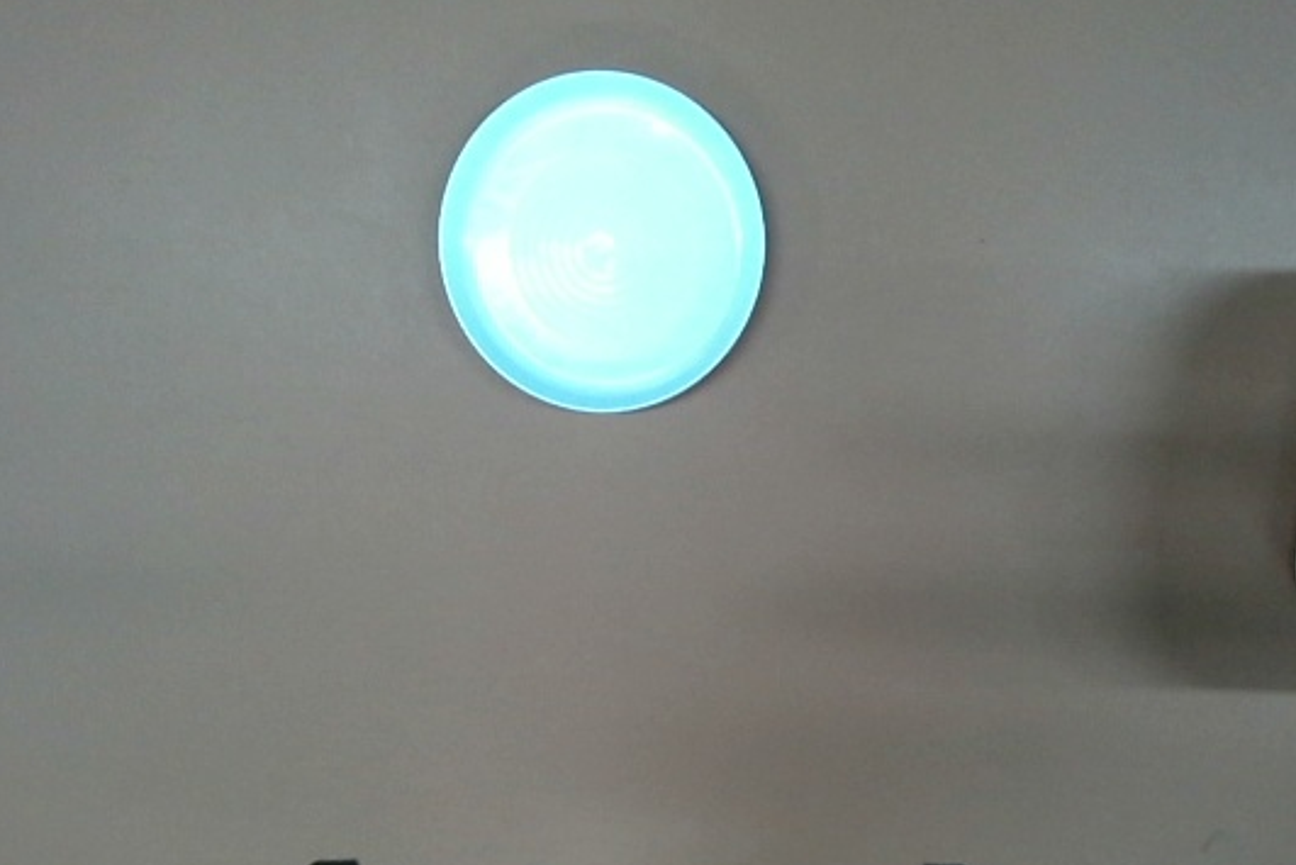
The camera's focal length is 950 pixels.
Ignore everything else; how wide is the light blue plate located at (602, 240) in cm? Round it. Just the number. 19
